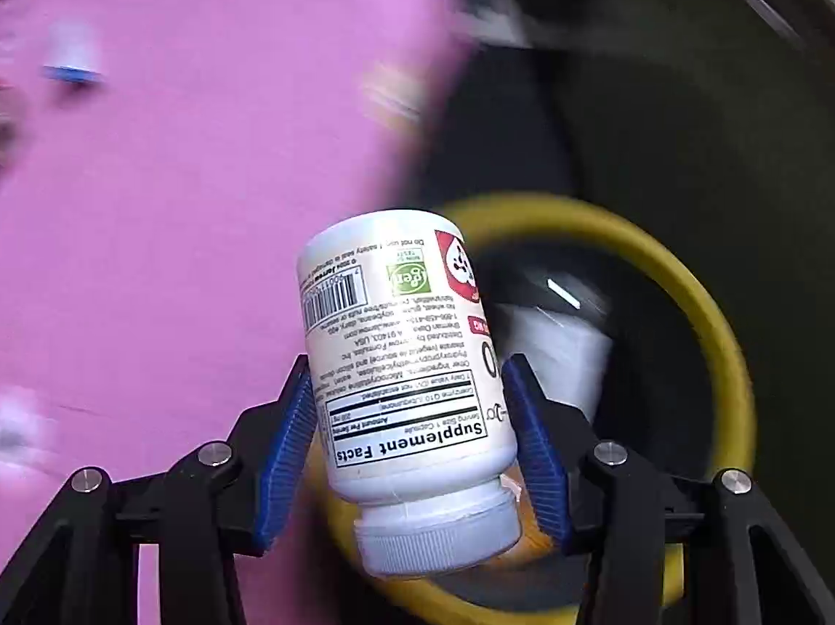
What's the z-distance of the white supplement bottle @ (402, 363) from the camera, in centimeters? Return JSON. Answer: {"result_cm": 8.8}
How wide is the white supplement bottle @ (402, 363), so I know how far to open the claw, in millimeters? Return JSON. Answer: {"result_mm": 41}
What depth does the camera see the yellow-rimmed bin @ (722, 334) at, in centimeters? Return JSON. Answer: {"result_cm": 20.4}
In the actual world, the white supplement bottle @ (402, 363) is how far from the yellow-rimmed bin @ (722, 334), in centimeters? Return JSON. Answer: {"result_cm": 21.5}
